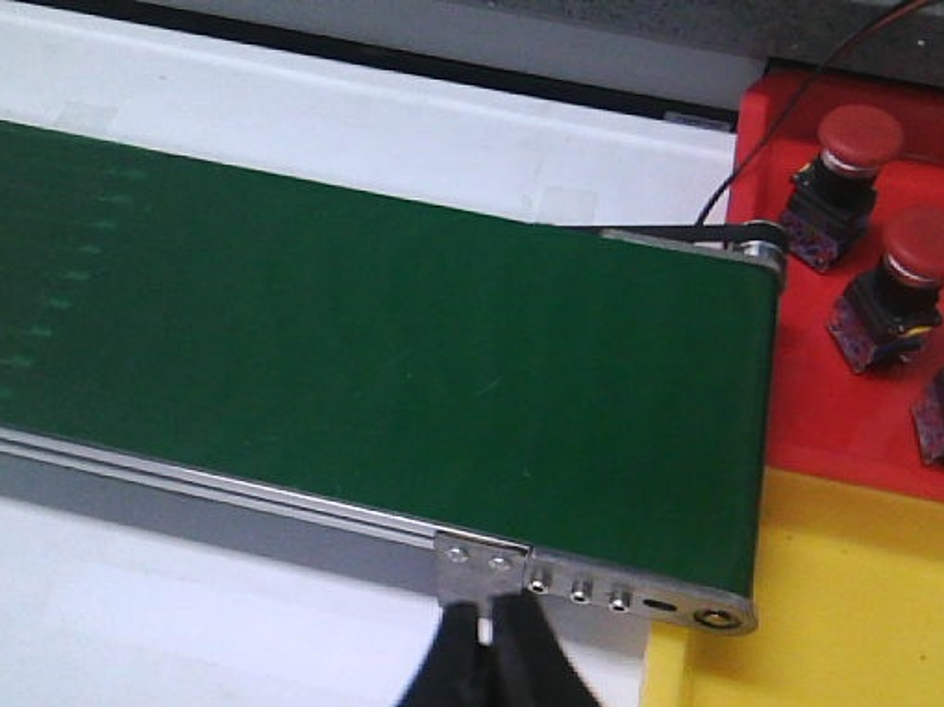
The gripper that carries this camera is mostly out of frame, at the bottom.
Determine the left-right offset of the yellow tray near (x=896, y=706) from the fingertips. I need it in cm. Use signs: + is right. 16
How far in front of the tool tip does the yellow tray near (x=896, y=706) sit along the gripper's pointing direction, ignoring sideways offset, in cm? 20
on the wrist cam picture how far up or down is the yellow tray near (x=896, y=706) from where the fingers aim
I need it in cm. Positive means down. 16
